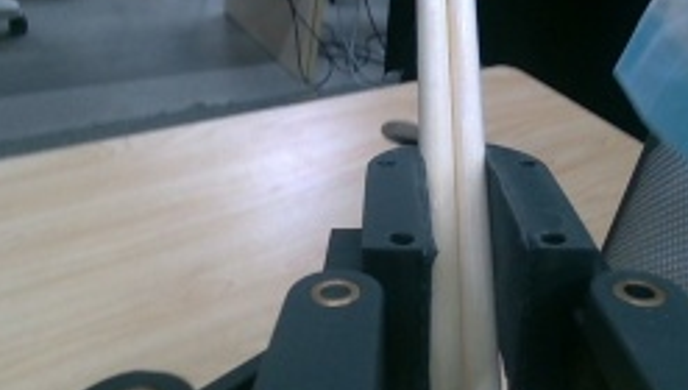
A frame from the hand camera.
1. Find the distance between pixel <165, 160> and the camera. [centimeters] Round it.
50 cm
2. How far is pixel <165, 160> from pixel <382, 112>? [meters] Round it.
0.23 m
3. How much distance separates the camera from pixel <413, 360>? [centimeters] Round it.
8 cm
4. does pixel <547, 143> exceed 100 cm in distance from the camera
no
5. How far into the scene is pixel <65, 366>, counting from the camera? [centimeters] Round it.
34 cm
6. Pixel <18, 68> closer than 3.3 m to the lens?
yes
